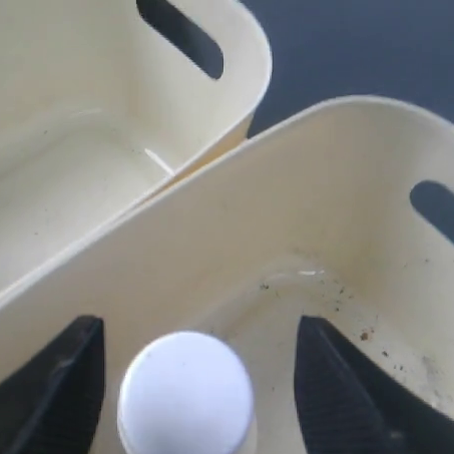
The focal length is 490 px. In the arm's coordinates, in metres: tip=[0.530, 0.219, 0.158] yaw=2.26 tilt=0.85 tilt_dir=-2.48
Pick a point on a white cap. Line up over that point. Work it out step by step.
White cap: pixel (184, 401)
Spot straight below the gripper: (197, 376)
Gap right in the picture ≈ -0.003 m
Gap up in the picture ≈ -0.007 m
Picture right, in the arm's axes = (cos(yaw), sin(yaw)) = (cos(2.26), sin(2.26)) = (-0.636, 0.772)
Picture up, in the arm's axes = (-sin(yaw), cos(yaw)) = (-0.772, -0.636)
Move = gap right * picture right + gap up * picture up = -0.003 * (-0.636, 0.772) + (-0.007) * (-0.772, -0.636) = (0.007, 0.002) m
New position = tip + move = (0.530, 0.219) + (0.007, 0.002) = (0.537, 0.221) m
Distance to move = sqrt(0.007^2 + 0.002^2) = 0.007 m
Lined up already (within 0.02 m)? 0.007 < 0.02, so yes
